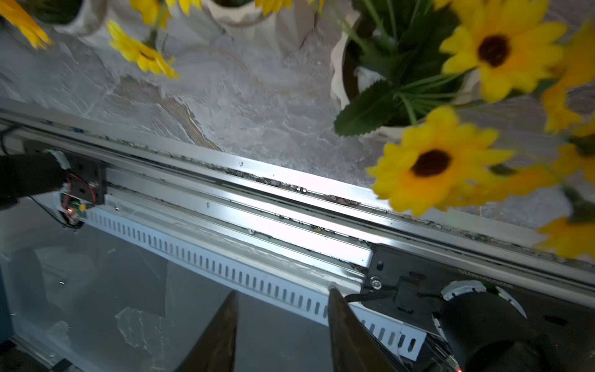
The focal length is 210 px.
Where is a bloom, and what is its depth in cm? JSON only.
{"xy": [443, 157], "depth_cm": 6.9}
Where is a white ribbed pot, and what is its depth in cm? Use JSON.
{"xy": [387, 133], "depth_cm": 14.4}
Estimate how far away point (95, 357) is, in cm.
45.0
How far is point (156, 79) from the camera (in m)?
0.271
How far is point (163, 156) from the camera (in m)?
0.294
